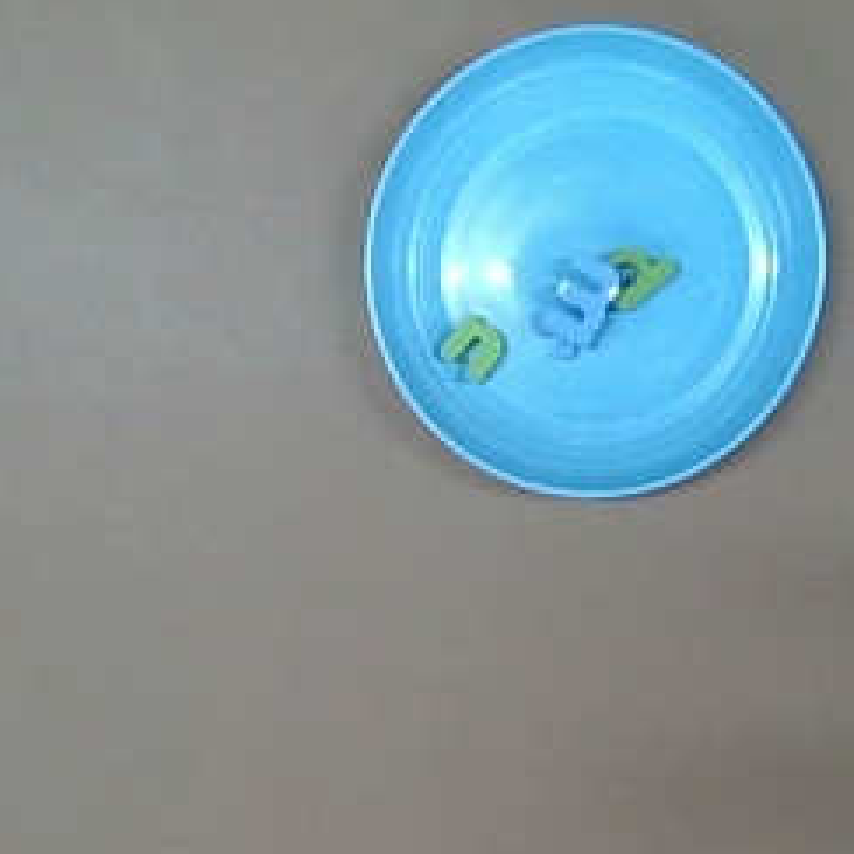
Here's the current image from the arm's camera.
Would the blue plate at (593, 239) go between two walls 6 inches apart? No
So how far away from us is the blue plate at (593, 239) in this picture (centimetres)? The camera is 60.5 centimetres from the blue plate at (593, 239).
